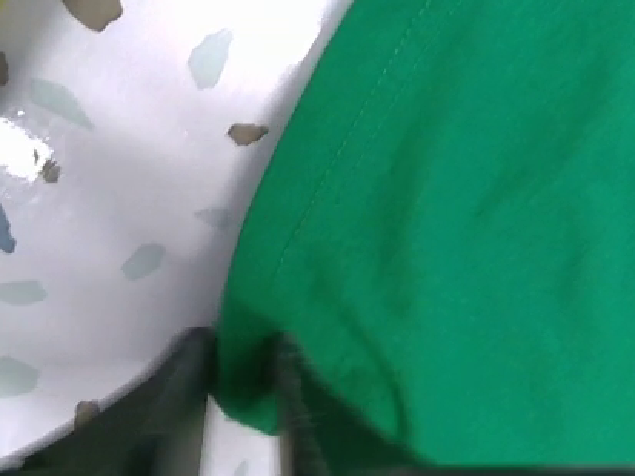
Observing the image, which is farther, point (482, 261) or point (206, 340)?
point (482, 261)

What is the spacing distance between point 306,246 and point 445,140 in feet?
0.136

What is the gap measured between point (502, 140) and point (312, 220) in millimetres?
50

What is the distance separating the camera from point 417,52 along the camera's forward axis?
137 mm

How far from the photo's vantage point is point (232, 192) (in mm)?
140

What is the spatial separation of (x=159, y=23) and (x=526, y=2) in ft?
0.271

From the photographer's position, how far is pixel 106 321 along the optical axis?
0.142m

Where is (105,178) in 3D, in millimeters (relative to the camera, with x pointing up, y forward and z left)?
(13, 132, 48)

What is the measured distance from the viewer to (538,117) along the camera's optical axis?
14.8 centimetres

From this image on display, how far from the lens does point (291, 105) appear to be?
0.137 m

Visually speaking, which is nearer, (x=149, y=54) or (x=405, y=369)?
(x=149, y=54)

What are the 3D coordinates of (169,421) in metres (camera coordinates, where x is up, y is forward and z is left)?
(-0.027, 0.087, 0.022)

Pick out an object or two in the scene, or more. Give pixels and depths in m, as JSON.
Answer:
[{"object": "cloth", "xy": [512, 148], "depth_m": 0.149}]

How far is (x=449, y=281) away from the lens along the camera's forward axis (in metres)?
0.157

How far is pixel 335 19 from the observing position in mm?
133

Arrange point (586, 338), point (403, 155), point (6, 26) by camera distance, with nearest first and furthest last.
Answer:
point (6, 26) < point (403, 155) < point (586, 338)

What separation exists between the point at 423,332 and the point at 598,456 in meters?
0.079

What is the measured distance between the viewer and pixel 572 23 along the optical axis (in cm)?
14.3
